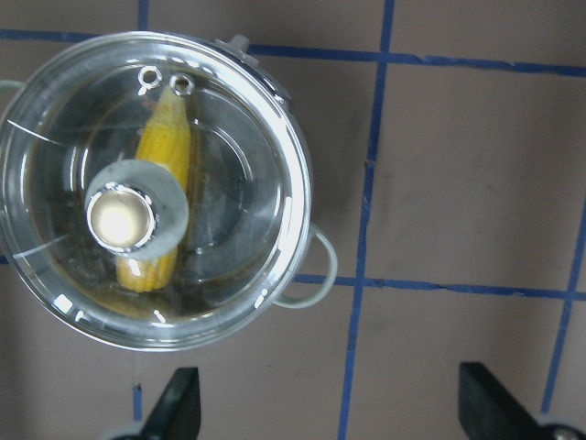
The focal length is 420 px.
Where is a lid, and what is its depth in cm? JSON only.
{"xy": [228, 182], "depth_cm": 41.5}
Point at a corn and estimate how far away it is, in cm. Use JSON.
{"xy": [164, 137], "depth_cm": 36.3}
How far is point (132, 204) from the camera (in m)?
0.262
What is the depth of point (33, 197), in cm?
33.5
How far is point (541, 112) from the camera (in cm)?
43.8
